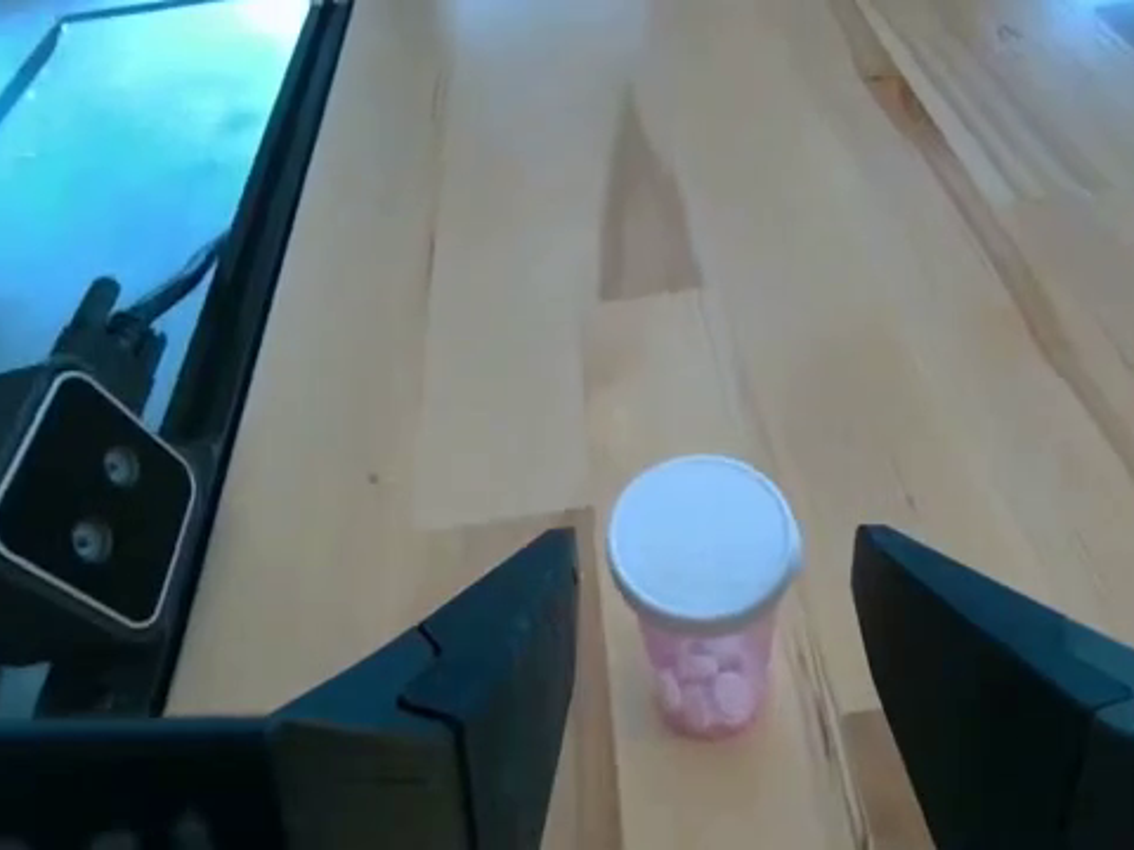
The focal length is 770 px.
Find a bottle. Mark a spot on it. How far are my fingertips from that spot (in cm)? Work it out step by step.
Where the fingertips would meet: pixel (730, 556), depth ≈ 10.9 cm
Bottle: pixel (702, 589), depth ≈ 10.2 cm
Forward = object depth − fingertip depth = 10.2 − 10.9 = -0.7 cm
Right of the fingertips ≈ -0.4 cm
Down from the fingertips ≈ 0.3 cm
Total distance = √(forward² + right² + down²) = √((-0.7)² + (-0.4)² + 0.3²) = 0.9 cm
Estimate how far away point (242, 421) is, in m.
0.211
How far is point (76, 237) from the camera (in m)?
0.276
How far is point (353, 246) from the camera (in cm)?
25.5
